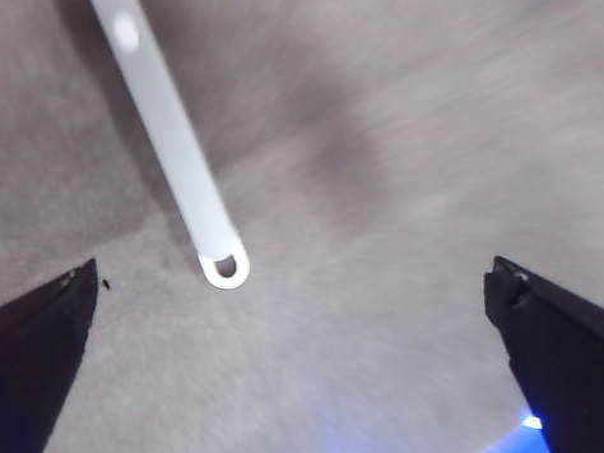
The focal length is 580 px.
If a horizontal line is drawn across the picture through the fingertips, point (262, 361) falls below it.
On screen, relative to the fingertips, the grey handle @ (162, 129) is higher.
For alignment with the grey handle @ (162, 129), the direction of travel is left.
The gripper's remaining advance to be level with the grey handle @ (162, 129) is 0.13 metres.
